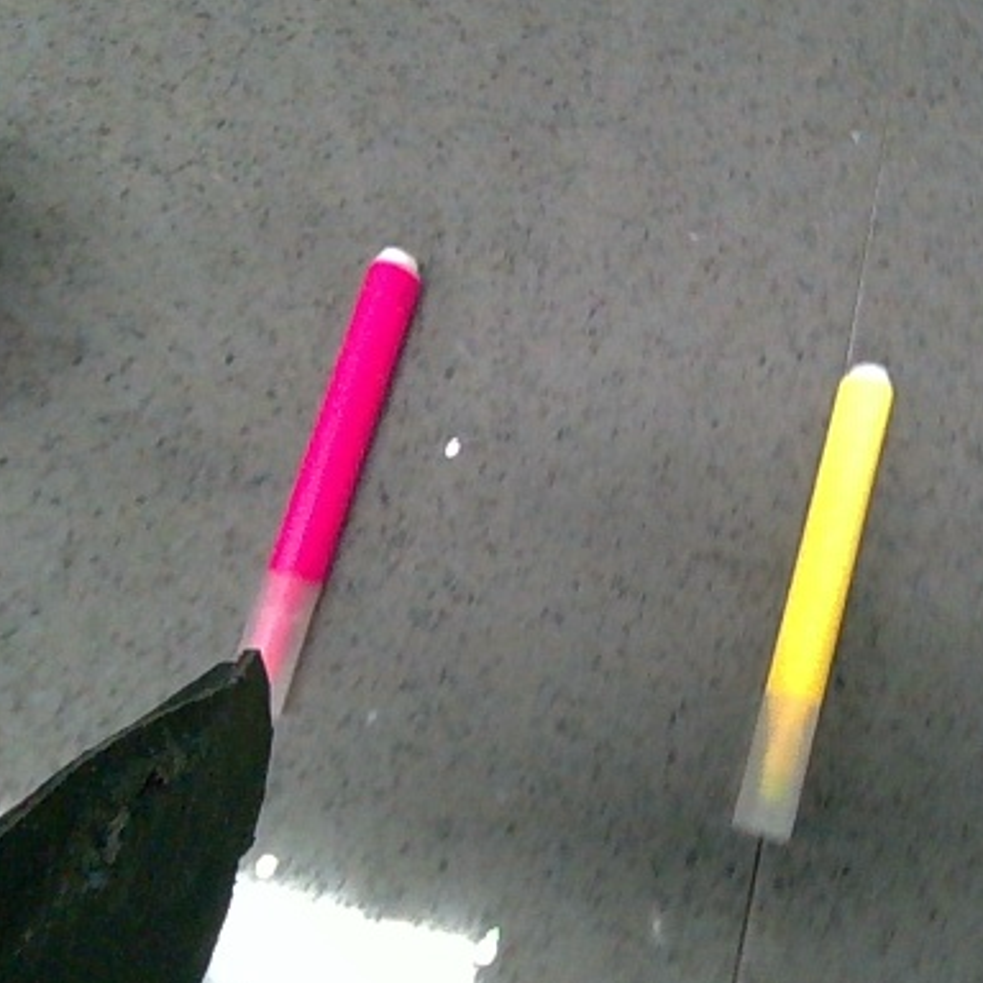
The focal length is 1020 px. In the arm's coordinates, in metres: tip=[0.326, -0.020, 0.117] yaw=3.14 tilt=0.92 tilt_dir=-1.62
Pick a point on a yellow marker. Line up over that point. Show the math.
Yellow marker: at (769, 799)
Spot straight below the gripper: (580, 829)
Gap right in the image: about 0.047 m
Gap up in the image: about 0.008 m
Image right, in the arm's axes = (cos(yaw), sin(yaw)) = (cos(3.14), sin(3.14)) = (-1.000, 0.002)
Image up, in the arm's axes = (-sin(yaw), cos(yaw)) = (-0.002, -1.000)
Move = gap right * image right + gap up * image up = 0.047 * (-1.000, 0.002) + 0.008 * (-0.002, -1.000) = (-0.047, -0.008) m
New position = tip + move = (0.326, -0.020) + (-0.047, -0.008) = (0.279, -0.028) m
Length of the move = sqrt((-0.047)^2 + (-0.008)^2) = 0.048 m
Already lined up (within 0.02 m)? 0.048 >= 0.02, so no
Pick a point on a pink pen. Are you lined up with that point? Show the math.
Pink pen: at (331, 467)
Spot straight below the gripper: (580, 829)
Gap right in the image: about -0.068 m
Gap up in the image: about 0.088 m
Image right, in the arm's axes = (cos(yaw), sin(yaw)) = (cos(3.14), sin(3.14)) = (-1.000, 0.002)
Image up, in the arm's axes = (-sin(yaw), cos(yaw)) = (-0.002, -1.000)
Move = gap right * image right + gap up * image up = -0.068 * (-1.000, 0.002) + 0.088 * (-0.002, -1.000) = (0.068, -0.088) m
New position = tip + move = (0.326, -0.020) + (0.068, -0.088) = (0.394, -0.108) m
Length of the move = sqrt(0.068^2 + (-0.088)^2) = 0.111 m
Lined up (within 0.02 m)? 0.111 >= 0.02, so no
